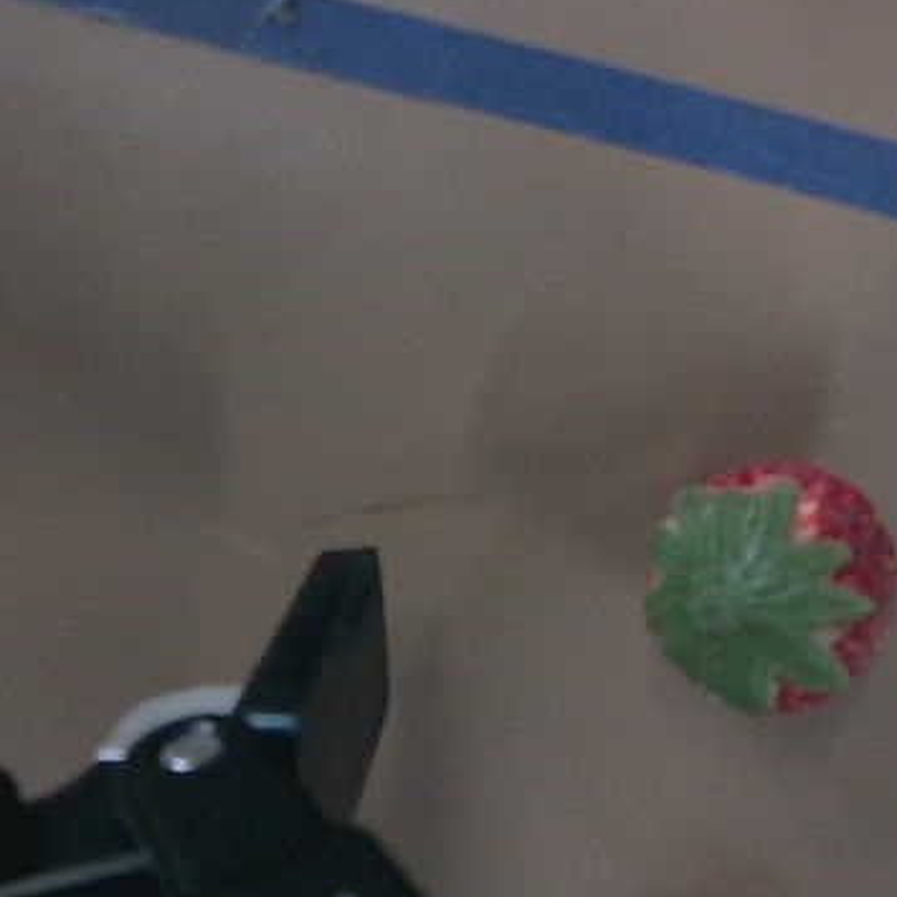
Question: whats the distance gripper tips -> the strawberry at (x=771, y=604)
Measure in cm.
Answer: ~1.8 centimetres

